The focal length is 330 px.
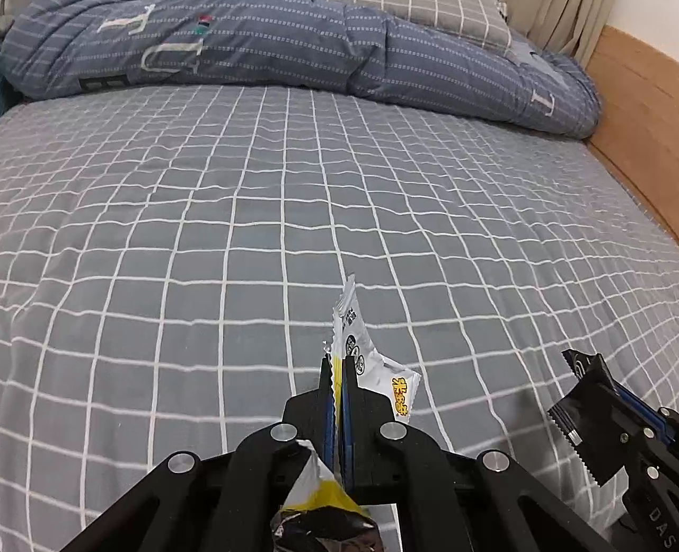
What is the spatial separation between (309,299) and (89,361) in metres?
0.178

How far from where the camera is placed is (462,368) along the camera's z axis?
23.8 centimetres

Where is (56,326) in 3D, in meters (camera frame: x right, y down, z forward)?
(-0.220, 0.036, 0.180)

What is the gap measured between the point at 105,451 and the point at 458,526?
0.203 meters

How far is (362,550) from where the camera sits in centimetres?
5.4

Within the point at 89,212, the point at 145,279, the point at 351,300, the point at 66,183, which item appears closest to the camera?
the point at 351,300

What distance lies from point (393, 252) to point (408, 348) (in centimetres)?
10.5

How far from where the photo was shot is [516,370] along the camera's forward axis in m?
0.244

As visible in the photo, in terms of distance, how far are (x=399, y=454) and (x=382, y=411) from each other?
21mm

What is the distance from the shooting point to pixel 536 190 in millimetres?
529

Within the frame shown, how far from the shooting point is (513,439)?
198 mm

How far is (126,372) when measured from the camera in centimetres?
18.3

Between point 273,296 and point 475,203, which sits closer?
point 273,296

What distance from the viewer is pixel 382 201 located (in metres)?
0.373

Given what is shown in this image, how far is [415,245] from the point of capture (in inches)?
12.80

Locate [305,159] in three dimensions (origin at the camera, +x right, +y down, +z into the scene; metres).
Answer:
(-0.045, -0.156, 0.417)

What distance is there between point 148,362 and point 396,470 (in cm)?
19.4

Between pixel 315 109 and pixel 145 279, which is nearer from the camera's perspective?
pixel 145 279

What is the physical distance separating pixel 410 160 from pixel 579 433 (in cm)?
44.4

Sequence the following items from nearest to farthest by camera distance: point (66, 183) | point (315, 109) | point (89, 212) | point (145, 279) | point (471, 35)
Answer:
point (145, 279)
point (89, 212)
point (66, 183)
point (315, 109)
point (471, 35)

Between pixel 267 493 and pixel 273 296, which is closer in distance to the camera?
pixel 267 493

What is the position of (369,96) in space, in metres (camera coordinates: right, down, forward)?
(0.069, -0.414, 0.672)

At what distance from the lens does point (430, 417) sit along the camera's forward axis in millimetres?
206
